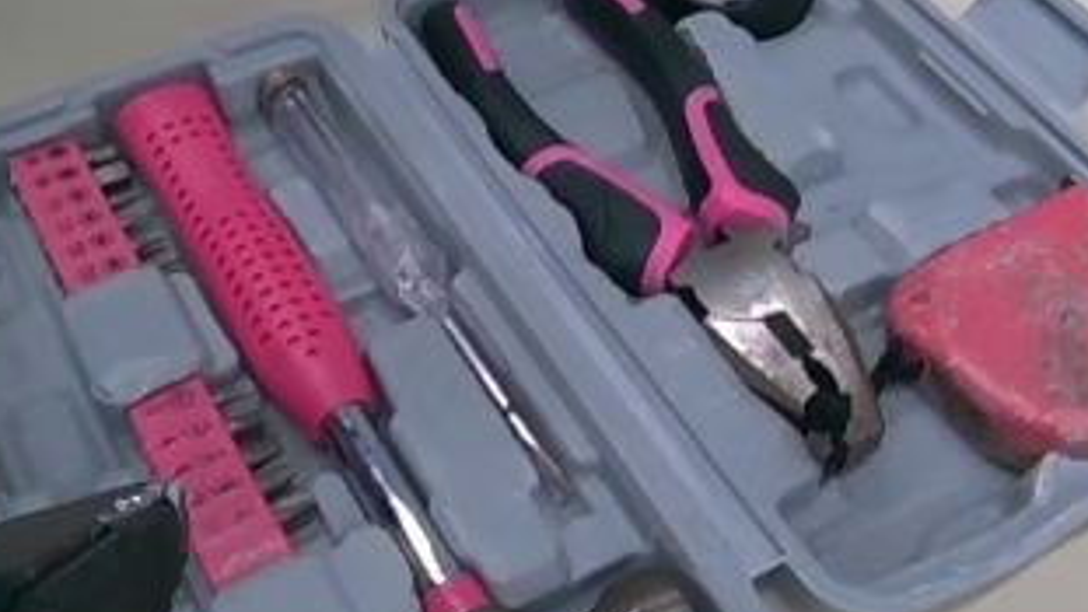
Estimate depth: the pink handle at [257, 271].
The picture puts the pink handle at [257, 271] at a depth of 286 millimeters.
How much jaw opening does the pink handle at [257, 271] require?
The width across the pink handle at [257, 271] works out to 22 millimeters.
